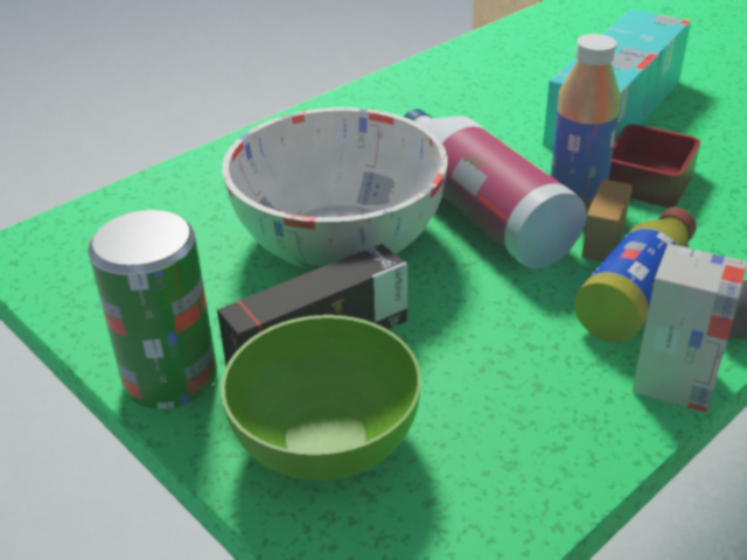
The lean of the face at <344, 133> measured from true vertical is 12°.
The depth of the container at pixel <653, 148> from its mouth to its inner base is 28 millimeters.
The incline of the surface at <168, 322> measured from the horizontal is 90°.
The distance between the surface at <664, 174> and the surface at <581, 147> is 84 millimeters.
